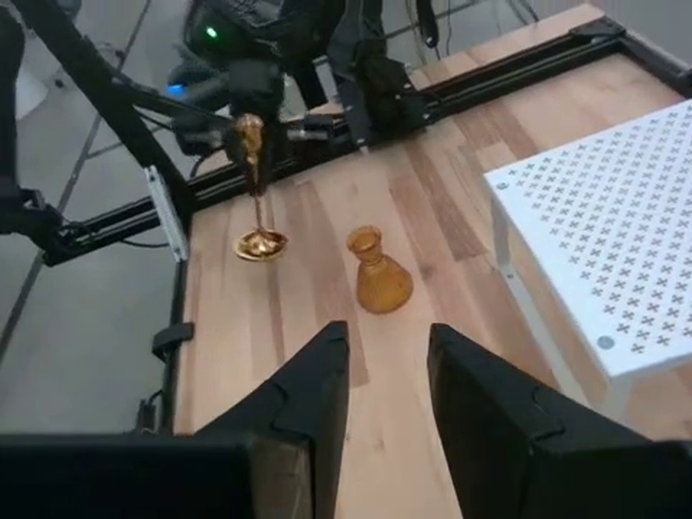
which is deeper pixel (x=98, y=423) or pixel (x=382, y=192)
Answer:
pixel (x=98, y=423)
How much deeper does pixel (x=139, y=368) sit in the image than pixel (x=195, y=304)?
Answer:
101.9 centimeters
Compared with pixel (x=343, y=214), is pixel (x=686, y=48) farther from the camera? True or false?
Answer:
true
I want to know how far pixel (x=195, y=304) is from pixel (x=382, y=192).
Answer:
31.1 centimeters
